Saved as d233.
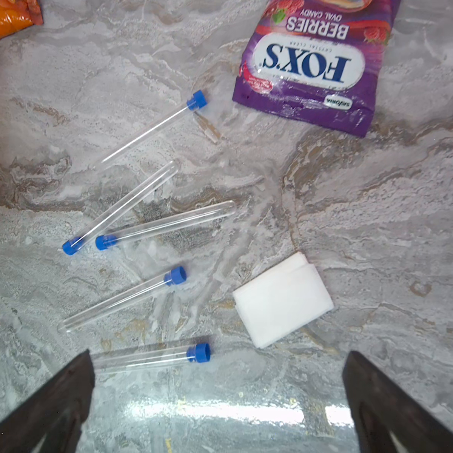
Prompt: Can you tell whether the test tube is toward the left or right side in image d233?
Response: Left.

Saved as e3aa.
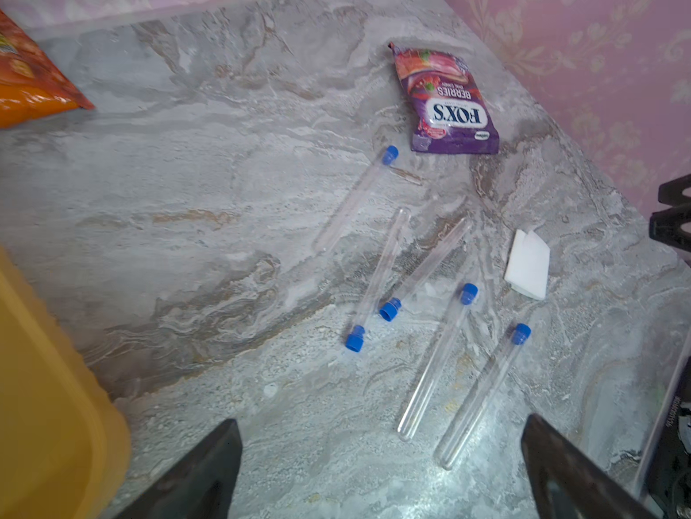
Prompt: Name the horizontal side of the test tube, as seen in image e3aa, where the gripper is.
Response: Left.

